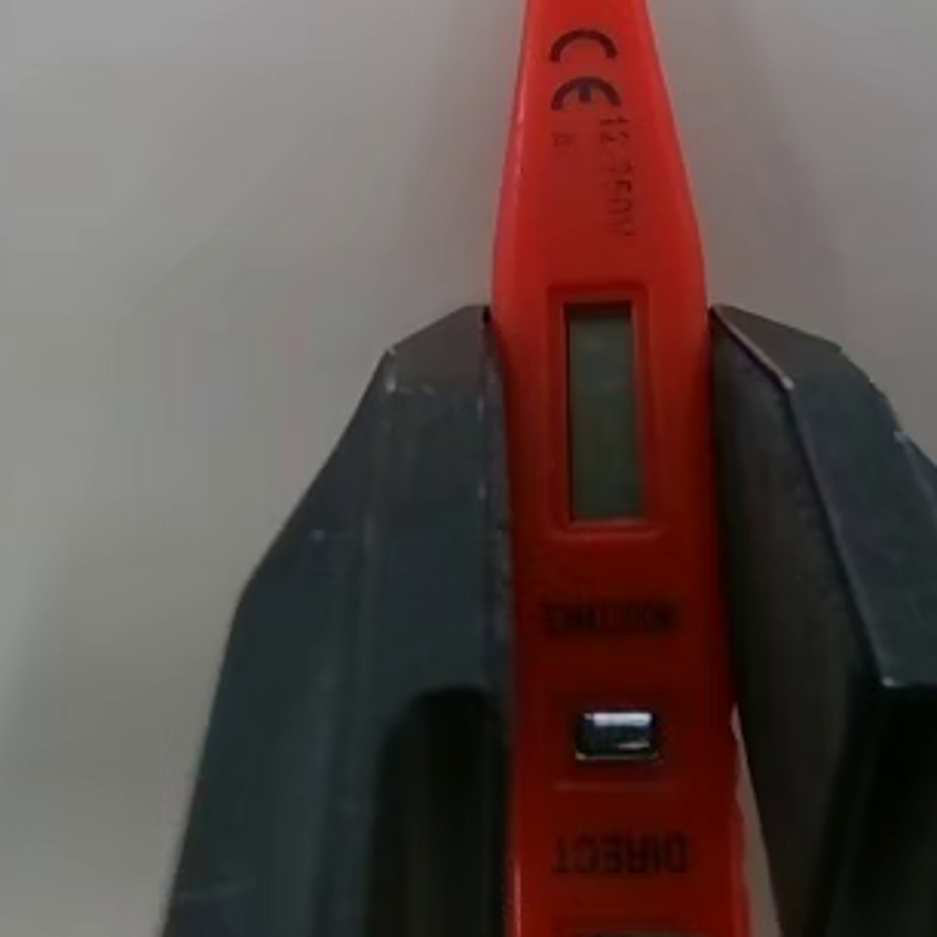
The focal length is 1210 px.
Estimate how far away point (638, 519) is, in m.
0.084
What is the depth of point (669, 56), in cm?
10.8
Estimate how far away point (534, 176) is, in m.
0.093
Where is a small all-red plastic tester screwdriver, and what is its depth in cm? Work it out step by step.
Pixel: (601, 316)
Edges: (494, 332), (705, 327)
Size in pixels = √((705 − 494)² + (332 − 327)²) = 211 px
Physical size ≈ 1.6 cm
Depth = focal length × physical size ÷ size in pixels = 1210 × 1.6 ÷ 211 = 9.2 cm
